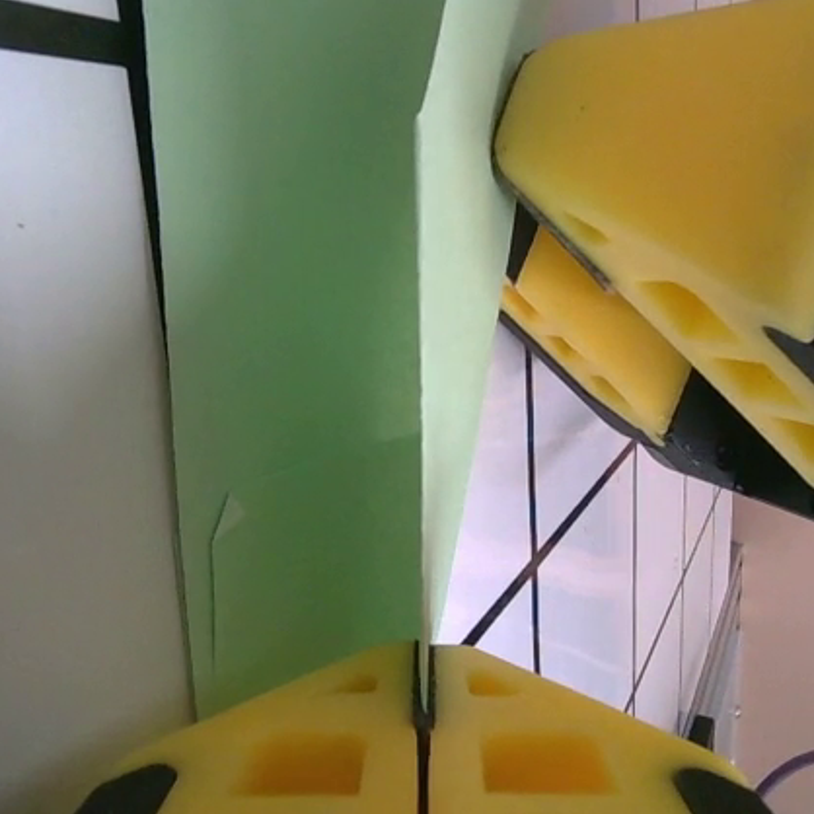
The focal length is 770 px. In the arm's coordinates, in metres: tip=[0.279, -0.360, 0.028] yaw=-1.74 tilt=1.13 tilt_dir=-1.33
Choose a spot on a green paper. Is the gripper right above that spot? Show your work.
Green paper: at (293, 37)
Going straight down, the gripper lands at: (296, 652)
Gap right in the picture ≈ -0.005 m
Gap up in the picture ≈ 0.077 m
Picture right, in the arm's axes = (cos(yaw), sin(yaw)) = (cos(-1.74), sin(-1.74)) = (-0.168, -0.986)
Picture up, in the arm's axes = (-sin(yaw), cos(yaw)) = (0.986, -0.168)
Move = gap right × picture right + gap up × picture up = -0.005 × (-0.168, -0.986) + 0.077 × (0.986, -0.168) = (0.077, -0.008) m
Target = tip + move = (0.279, -0.360) + (0.077, -0.008) = (0.356, -0.368) m
Length of the move = √(0.077² + (-0.008)²) = 0.077 m
Lined up (within 0.02 m)? 0.077 ≥ 0.02, so no
